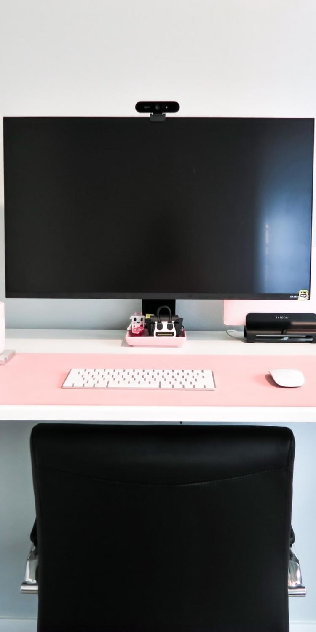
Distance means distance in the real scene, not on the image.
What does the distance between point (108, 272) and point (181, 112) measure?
0.53m

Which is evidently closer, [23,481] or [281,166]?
[281,166]

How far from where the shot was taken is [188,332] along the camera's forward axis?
1505mm

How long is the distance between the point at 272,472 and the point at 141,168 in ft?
2.81

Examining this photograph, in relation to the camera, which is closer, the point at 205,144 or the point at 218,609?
the point at 218,609

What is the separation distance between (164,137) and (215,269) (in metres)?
0.36

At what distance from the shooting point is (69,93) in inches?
57.4

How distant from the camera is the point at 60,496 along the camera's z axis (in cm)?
71

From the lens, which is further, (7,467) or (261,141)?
(7,467)

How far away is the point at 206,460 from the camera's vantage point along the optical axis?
68 centimetres

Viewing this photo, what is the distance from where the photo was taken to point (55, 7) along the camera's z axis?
1.42 m

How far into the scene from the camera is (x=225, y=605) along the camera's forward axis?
74 cm

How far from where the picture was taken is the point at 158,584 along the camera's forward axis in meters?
0.74

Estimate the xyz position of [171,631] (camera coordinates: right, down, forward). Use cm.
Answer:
(2, 47, 75)

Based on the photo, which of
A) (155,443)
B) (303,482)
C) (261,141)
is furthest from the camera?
(303,482)

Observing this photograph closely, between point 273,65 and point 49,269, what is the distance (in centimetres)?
86

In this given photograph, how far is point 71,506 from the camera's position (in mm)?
717

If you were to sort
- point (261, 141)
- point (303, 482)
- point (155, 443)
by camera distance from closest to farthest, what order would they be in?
point (155, 443) → point (261, 141) → point (303, 482)

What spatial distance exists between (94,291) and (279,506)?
0.76m

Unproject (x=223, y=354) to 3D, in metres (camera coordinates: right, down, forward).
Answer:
(0.16, 0.10, 1.24)

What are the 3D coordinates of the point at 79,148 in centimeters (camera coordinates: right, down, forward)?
(-20, -42, 128)

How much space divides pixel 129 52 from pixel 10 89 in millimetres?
359

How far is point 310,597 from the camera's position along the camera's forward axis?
160 cm
